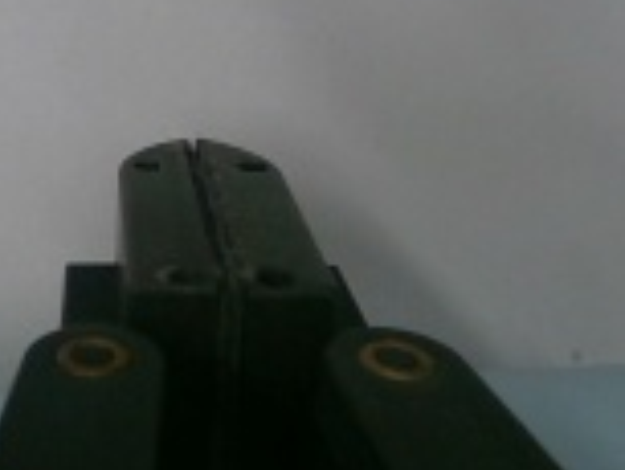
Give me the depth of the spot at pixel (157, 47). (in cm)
roughly 12.2 cm
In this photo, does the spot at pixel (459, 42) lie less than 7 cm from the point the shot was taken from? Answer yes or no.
no
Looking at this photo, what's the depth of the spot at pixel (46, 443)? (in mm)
roughly 60 mm
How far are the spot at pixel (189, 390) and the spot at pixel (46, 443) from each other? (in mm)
roughly 18 mm
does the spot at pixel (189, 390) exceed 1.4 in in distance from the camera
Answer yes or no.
yes
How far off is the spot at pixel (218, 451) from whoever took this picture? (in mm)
roughly 79 mm
